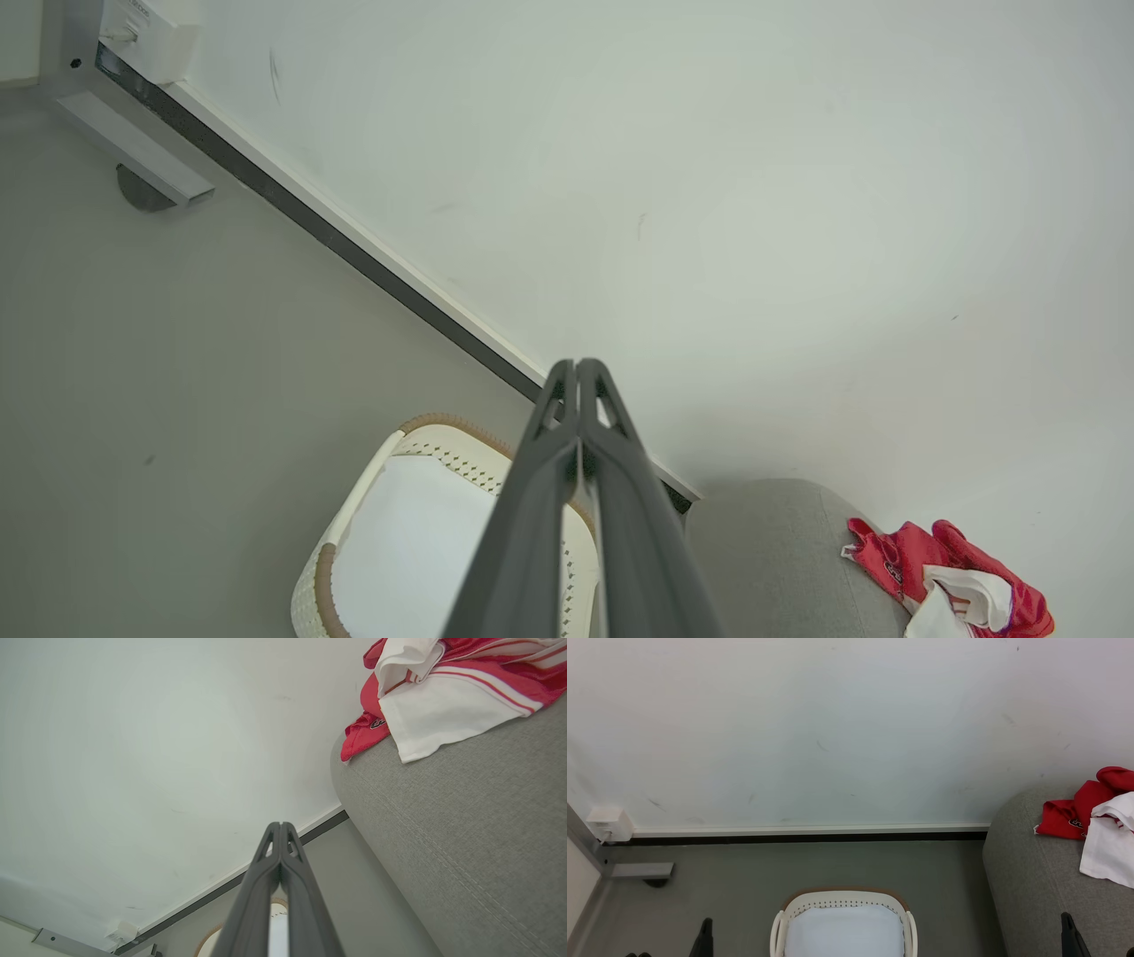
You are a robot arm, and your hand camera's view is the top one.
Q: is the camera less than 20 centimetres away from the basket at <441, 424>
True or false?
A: false
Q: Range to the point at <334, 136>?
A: 57.8 centimetres
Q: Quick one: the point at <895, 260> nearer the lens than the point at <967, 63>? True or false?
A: false
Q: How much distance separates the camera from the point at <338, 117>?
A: 56.1 centimetres
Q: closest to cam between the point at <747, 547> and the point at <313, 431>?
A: the point at <313, 431>
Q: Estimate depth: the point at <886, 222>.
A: 53.7 centimetres
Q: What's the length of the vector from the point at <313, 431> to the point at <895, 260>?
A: 77.3 centimetres
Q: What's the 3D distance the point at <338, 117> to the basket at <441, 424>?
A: 43.2 centimetres
